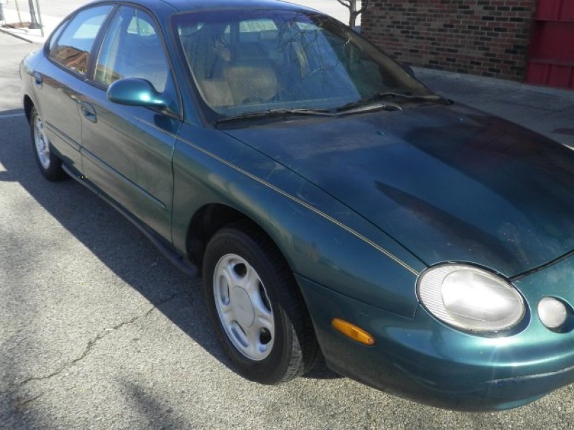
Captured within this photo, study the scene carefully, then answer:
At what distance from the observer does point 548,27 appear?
7.71 m

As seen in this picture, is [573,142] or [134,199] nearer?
[134,199]

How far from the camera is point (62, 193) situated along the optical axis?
475cm

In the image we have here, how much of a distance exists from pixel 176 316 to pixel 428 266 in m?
1.64

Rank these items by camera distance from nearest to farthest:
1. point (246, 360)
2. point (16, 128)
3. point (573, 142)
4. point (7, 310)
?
point (246, 360)
point (7, 310)
point (573, 142)
point (16, 128)

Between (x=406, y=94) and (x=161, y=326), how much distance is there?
192 centimetres

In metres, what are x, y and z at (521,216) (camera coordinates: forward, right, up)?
(2.04, 0.89, -0.01)

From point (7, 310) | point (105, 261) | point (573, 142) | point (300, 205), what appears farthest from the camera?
point (573, 142)

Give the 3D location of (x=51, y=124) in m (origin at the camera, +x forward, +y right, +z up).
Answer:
(4.34, -1.87, 0.72)

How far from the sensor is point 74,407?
2.34 m

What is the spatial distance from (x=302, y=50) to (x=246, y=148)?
104 centimetres

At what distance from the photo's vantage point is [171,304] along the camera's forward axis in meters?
3.09

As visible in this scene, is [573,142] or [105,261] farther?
[573,142]

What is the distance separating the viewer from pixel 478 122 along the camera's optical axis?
2.95 metres

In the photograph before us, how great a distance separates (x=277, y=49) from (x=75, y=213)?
7.36 feet

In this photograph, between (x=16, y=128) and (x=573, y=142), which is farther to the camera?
(x=16, y=128)

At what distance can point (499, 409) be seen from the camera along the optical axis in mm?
1846

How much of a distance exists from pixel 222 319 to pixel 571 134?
16.3ft

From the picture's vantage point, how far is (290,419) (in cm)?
227

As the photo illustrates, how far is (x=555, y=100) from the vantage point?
7.51 meters

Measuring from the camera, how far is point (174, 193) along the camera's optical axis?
2715mm

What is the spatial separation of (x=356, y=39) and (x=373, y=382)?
2.41m

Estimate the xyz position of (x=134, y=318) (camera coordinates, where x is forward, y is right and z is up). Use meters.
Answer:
(2.98, -0.83, -0.56)
